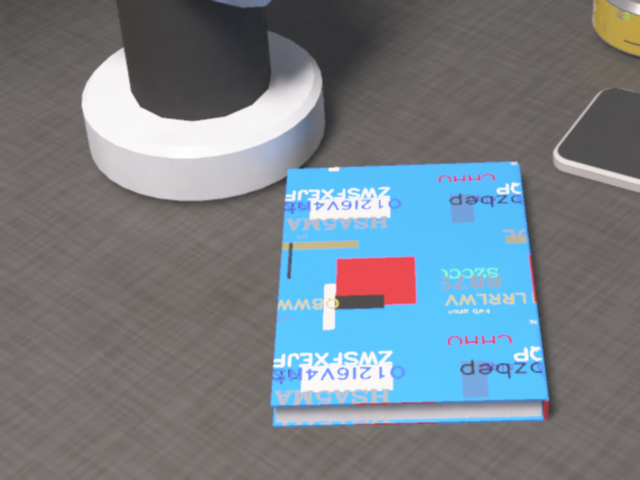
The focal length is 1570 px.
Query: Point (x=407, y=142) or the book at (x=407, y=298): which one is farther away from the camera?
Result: point (x=407, y=142)
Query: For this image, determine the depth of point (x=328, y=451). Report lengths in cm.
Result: 67
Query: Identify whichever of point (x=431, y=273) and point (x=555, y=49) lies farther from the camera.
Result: point (x=555, y=49)
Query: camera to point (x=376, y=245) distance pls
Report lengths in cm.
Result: 75
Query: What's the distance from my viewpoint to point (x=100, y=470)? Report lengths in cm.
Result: 67
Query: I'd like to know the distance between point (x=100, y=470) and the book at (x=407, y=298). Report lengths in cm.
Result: 16
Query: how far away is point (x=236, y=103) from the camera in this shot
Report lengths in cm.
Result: 81
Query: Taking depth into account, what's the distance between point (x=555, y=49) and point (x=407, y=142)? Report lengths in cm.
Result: 12
